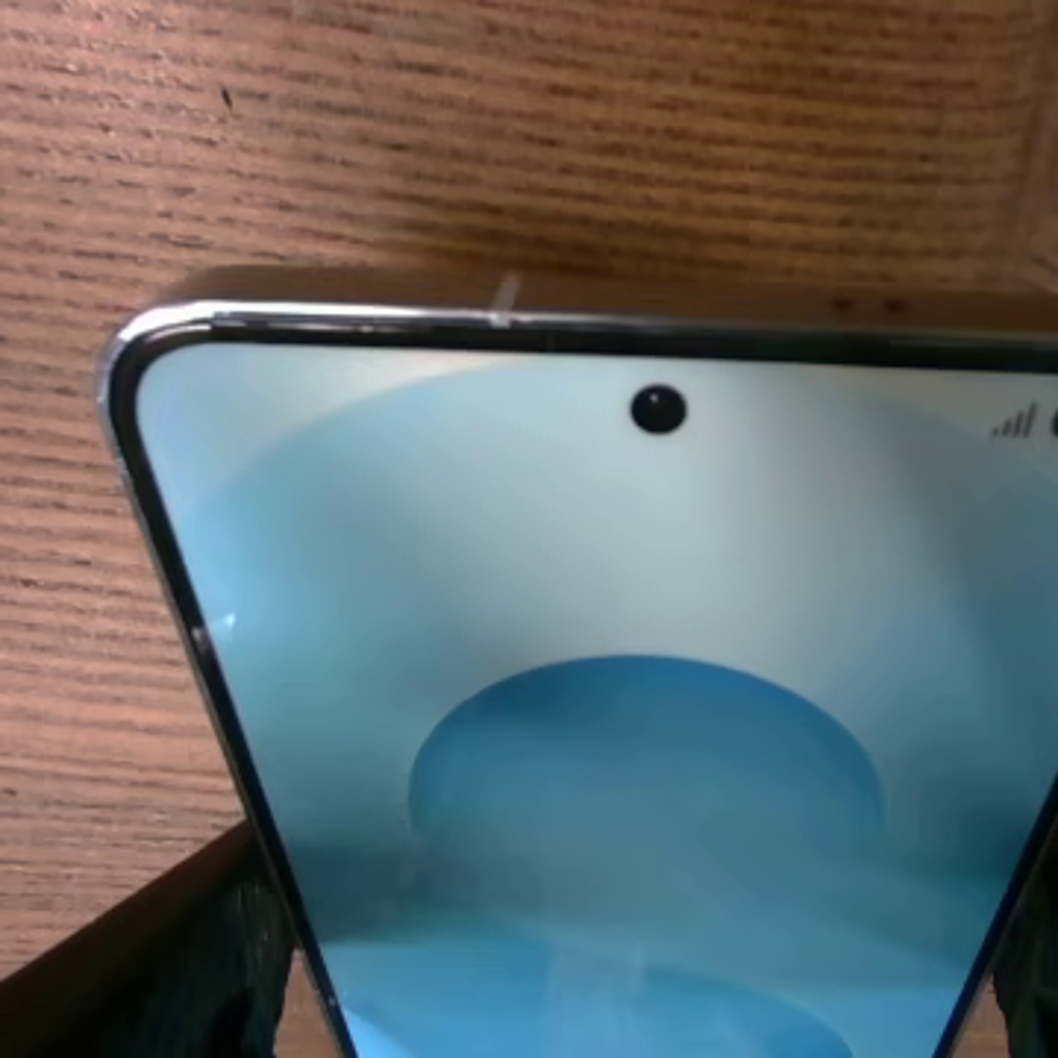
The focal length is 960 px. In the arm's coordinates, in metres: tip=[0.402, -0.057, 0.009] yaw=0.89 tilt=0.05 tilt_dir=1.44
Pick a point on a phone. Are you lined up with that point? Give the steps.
Phone: at (665, 571)
Where the gripper would land: (648, 868)
Offset right in the image ≈ 0.001 m
Offset up in the image ≈ 0.040 m
Image right, in the arm's axes = (cos(yaw), sin(yaw)) = (cos(0.89), sin(0.89)) = (0.629, 0.777)
Image up, in the arm's axes = (-sin(yaw), cos(yaw)) = (-0.777, 0.629)
Move = offset right × image right + offset up × image up = 0.001 × (0.629, 0.777) + 0.040 × (-0.777, 0.629) = (-0.030, 0.026) m
New position = tip + move = (0.402, -0.057) + (-0.030, 0.026) = (0.372, -0.031) m
Length of the move = √((-0.030)² + 0.026²) = 0.040 m
Lined up (within 0.02 m)? 0.040 ≥ 0.02, so no
